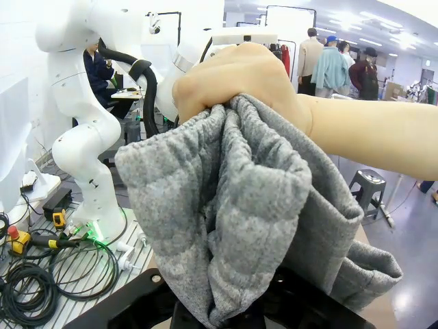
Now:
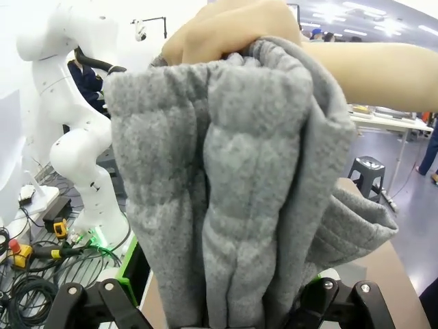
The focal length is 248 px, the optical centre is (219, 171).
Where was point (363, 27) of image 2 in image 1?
[378, 37]
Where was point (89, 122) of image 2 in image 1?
[96, 121]
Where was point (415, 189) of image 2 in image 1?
[414, 206]
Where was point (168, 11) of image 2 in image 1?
[184, 5]
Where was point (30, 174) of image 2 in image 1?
[33, 161]
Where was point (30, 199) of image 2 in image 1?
[31, 186]
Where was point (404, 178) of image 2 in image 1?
[405, 194]
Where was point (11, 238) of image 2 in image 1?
[10, 224]
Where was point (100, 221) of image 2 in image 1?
[98, 216]
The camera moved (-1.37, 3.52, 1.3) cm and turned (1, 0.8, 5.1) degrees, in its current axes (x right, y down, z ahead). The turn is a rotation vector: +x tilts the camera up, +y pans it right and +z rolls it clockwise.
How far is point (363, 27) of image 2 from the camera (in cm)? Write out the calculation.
In image 1: (378, 37)
Lens distortion: too large to triangulate
Depth ≈ 422.3 cm
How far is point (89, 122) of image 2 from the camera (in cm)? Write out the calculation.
In image 1: (96, 121)
Lens distortion: too large to triangulate
Depth ≈ 64.1 cm
